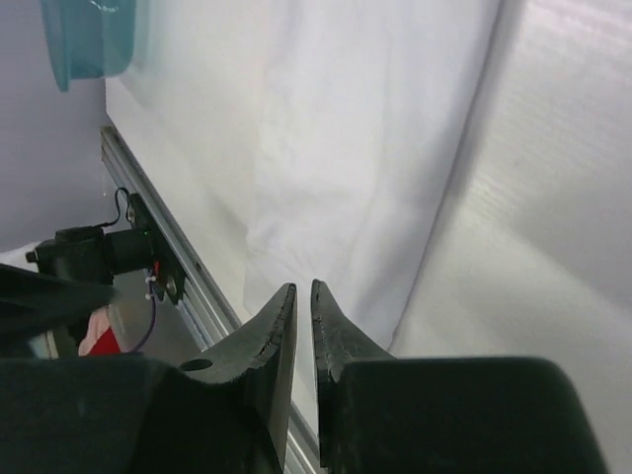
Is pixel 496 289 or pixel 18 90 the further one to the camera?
pixel 18 90

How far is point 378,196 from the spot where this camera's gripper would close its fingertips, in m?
0.104

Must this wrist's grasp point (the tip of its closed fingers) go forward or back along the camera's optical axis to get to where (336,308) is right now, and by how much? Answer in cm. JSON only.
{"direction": "back", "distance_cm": 3.5}

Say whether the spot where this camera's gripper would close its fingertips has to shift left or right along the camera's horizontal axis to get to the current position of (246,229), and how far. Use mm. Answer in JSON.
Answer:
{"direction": "left", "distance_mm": 62}

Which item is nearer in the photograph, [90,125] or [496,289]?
[496,289]

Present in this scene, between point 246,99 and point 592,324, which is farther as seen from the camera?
point 246,99

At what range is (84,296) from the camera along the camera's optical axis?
0.228m

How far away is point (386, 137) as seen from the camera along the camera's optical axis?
22.0cm

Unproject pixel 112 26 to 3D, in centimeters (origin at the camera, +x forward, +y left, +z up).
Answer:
(44.7, 23.8, 24.8)

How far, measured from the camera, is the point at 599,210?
0.148m

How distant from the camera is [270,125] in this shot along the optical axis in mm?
303

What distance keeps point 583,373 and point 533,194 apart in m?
0.079

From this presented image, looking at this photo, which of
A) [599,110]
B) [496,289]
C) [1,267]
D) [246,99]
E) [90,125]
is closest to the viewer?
[599,110]

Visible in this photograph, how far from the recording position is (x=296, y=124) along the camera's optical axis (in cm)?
27.8

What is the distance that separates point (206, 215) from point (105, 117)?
432mm

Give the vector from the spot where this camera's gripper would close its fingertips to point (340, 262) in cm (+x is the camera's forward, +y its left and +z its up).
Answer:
(12.2, -2.1, 0.4)

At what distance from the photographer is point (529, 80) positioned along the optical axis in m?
0.159

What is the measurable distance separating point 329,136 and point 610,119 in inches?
6.01

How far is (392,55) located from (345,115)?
46mm

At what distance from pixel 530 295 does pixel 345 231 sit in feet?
0.394

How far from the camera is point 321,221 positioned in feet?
0.909

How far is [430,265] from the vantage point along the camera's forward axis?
0.215 m

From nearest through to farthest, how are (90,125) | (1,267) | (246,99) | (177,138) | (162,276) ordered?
(1,267) < (246,99) < (177,138) < (162,276) < (90,125)

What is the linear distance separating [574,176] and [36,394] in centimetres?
17.8

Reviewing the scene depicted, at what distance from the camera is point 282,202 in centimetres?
30.9

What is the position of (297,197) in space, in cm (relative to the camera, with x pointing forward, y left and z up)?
(29.2, 1.5, 3.2)

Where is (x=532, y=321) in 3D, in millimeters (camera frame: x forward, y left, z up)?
(176, -98, -37)
